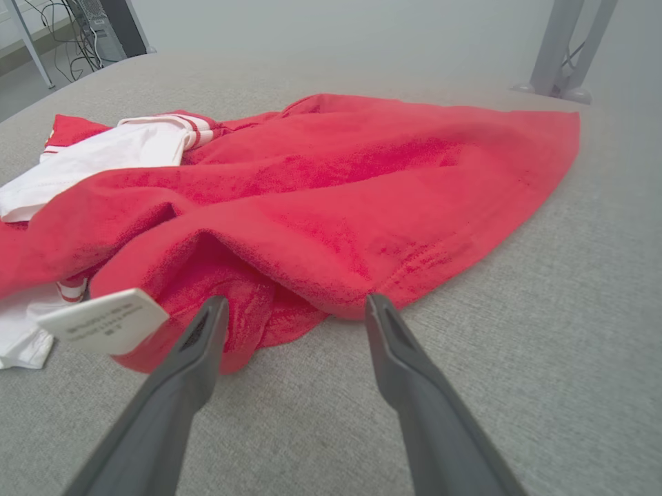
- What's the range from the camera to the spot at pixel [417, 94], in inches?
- 12.6 inches
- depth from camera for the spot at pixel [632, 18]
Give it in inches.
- 18.9 inches
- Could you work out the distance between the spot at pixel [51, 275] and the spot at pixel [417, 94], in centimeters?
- 31.0 centimeters
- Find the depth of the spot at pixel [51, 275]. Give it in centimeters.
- 15.6 centimeters
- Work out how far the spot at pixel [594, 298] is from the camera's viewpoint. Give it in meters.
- 0.163 meters
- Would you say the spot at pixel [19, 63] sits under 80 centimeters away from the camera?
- no
